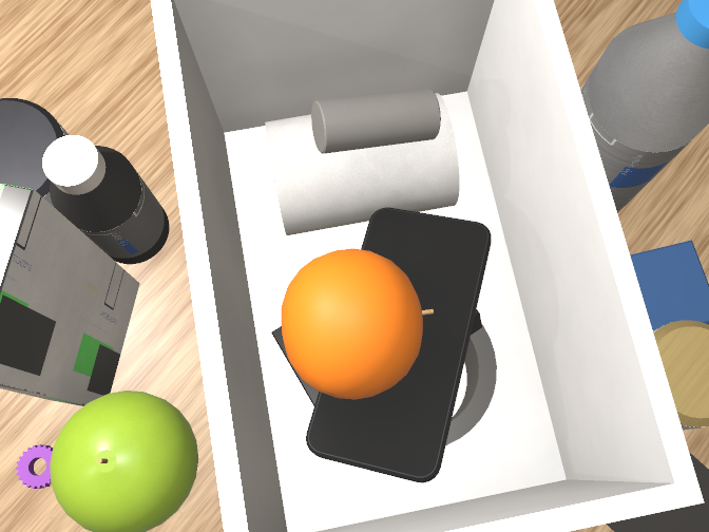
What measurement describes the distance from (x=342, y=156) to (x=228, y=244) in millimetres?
83

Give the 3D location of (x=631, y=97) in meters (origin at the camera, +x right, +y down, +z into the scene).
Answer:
(0.140, -0.085, 0.377)

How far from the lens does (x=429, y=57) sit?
1.616ft

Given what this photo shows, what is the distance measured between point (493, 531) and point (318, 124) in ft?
0.726

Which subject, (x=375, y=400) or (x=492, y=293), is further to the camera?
(x=492, y=293)

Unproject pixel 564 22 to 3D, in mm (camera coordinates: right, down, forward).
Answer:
(161, -186, 568)

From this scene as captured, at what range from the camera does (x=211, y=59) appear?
0.448 m

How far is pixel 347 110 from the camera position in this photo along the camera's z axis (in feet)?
1.290

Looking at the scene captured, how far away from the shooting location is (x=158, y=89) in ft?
1.812

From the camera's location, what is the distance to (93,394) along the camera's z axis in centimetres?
46.3

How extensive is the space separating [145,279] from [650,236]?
353 millimetres

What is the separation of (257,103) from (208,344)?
9.04 inches

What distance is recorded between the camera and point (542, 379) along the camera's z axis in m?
0.488

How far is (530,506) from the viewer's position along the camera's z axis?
1.135 feet

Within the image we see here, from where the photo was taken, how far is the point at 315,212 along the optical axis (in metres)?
0.439

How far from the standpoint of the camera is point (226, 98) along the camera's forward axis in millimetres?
495

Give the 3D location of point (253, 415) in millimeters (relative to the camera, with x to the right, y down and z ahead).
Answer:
(-54, 80, 403)

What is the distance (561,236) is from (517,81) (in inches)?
3.77

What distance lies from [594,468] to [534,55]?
0.750 ft
